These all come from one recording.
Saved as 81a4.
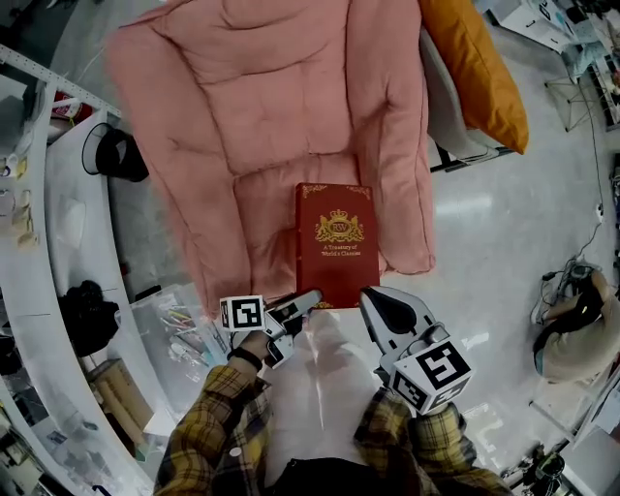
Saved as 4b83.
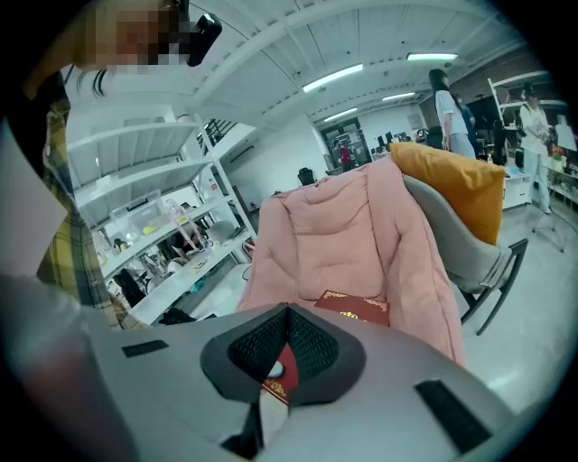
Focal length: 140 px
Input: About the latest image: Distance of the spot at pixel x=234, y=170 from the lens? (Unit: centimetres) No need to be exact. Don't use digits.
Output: Five hundred seventeen centimetres.
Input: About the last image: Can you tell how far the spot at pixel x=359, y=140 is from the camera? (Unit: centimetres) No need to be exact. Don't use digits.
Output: Four hundred thirty centimetres.
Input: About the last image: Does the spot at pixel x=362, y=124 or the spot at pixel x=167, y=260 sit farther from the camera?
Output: The spot at pixel x=362, y=124.
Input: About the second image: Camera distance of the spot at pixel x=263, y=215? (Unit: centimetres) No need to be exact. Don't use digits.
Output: Sixty-five centimetres.
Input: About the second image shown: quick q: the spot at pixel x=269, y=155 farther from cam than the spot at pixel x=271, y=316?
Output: Yes.
